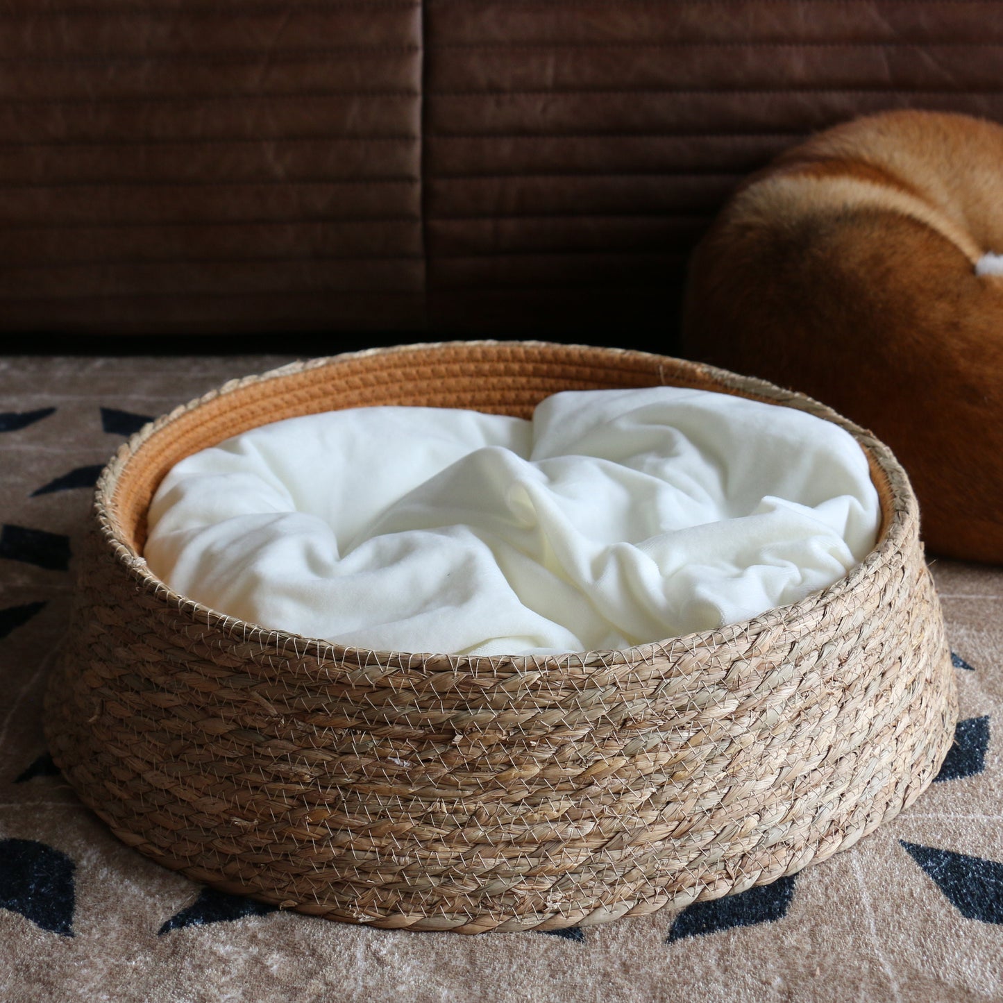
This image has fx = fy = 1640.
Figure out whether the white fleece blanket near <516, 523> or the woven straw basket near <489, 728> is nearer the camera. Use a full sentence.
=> When the woven straw basket near <489, 728> and the white fleece blanket near <516, 523> are compared by distance to the camera, the closer is the woven straw basket.
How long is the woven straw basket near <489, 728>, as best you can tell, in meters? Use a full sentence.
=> Measured along its longest side, the woven straw basket near <489, 728> is about 0.470 m.
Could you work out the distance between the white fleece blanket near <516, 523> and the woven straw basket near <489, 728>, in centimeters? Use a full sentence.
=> A straight line from the white fleece blanket near <516, 523> to the woven straw basket near <489, 728> would be 17.8 cm long.
